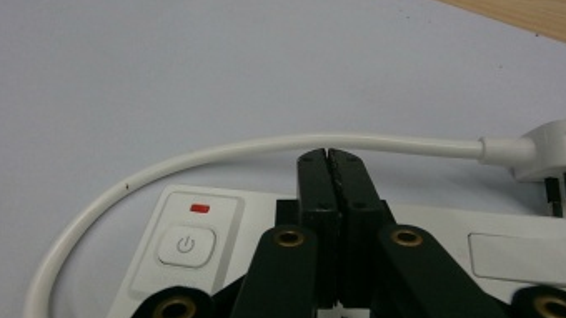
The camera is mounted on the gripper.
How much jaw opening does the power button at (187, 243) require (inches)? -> 0.7 inches.
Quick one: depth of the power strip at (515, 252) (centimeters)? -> 10.6 centimeters.
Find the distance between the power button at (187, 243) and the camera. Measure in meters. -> 0.117 meters.
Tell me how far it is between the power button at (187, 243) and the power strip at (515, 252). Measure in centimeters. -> 10.0 centimeters.
